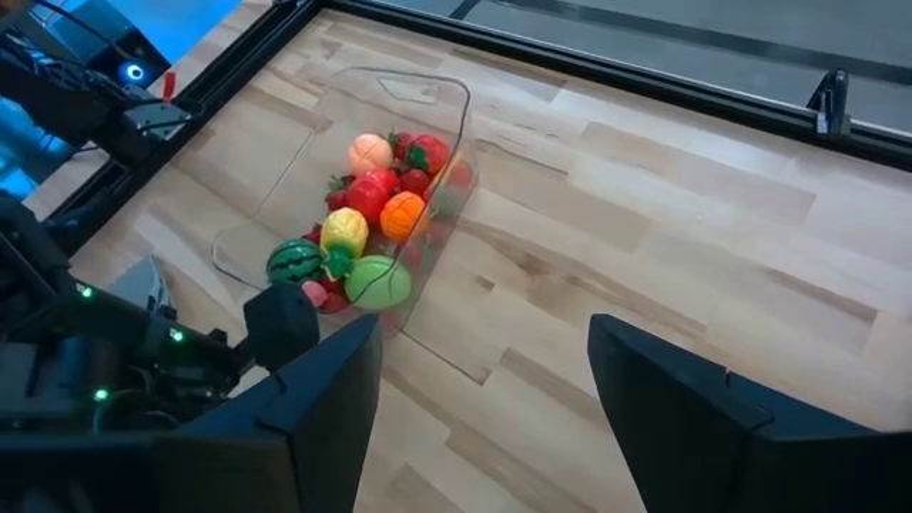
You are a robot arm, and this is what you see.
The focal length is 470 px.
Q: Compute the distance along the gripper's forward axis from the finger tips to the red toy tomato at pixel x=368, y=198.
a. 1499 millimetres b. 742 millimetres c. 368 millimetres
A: c
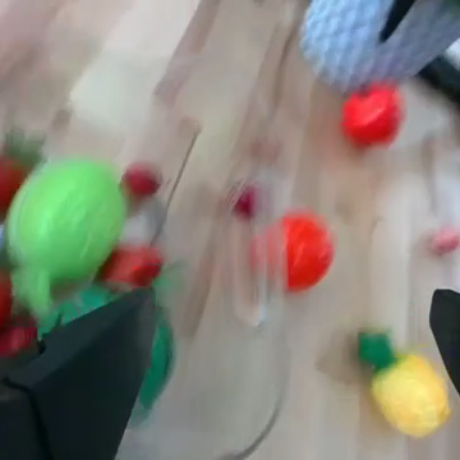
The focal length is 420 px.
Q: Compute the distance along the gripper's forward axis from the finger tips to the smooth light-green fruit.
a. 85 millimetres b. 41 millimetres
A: a
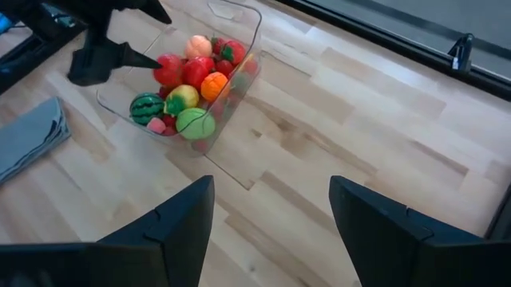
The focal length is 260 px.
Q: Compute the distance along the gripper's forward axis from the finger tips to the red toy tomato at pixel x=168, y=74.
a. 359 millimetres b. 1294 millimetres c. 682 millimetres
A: a
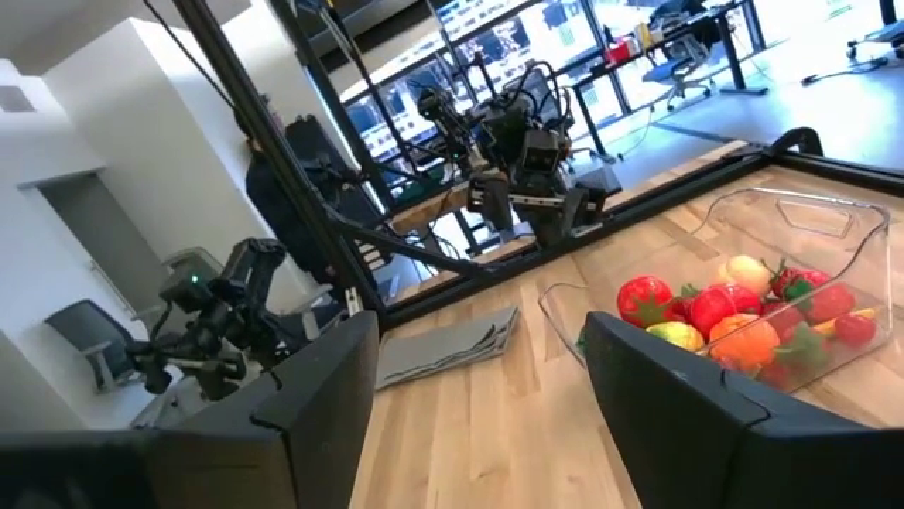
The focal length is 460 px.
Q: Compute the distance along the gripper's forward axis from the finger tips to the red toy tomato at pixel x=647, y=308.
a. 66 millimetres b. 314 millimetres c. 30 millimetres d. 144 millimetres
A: b
